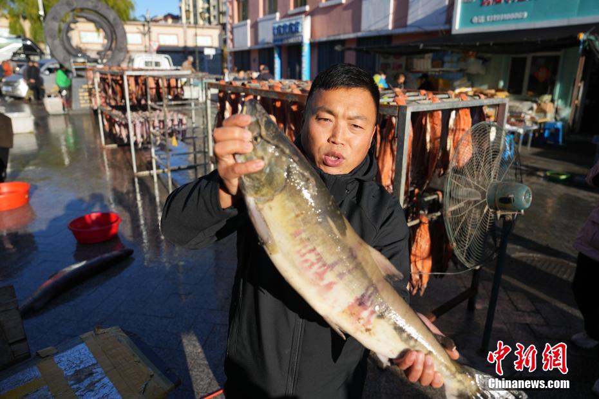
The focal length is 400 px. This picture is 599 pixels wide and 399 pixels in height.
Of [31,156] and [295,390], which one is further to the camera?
[31,156]

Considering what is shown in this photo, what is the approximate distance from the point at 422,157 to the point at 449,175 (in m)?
0.86

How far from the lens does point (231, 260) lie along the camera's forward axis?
5.87 metres

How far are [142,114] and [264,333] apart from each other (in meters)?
9.43

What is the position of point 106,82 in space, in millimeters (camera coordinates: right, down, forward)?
(-6127, -3733, 12734)

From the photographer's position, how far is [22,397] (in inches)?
93.2

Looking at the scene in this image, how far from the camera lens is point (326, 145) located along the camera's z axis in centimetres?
193

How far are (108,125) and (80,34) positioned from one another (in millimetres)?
34032

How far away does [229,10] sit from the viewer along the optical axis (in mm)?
31969

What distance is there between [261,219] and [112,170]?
10.3 meters

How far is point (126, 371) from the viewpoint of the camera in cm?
269

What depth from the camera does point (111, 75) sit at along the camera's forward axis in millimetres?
11883

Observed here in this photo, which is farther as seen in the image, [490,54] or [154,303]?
[490,54]

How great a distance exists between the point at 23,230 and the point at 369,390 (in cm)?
632

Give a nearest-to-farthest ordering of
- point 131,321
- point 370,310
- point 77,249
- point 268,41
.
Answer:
point 370,310, point 131,321, point 77,249, point 268,41

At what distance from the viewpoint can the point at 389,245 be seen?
2002 mm

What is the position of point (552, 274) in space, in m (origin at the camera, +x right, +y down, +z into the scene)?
(3.51, 1.04, 5.55)

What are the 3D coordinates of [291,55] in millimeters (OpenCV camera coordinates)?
(-500, -8977, 24891)

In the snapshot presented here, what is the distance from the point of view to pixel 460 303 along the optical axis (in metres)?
4.75

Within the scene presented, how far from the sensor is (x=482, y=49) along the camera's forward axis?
11.9 metres

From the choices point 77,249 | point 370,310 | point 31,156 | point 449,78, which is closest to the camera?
point 370,310

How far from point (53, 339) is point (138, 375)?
2.10 m

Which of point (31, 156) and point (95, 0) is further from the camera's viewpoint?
point (95, 0)
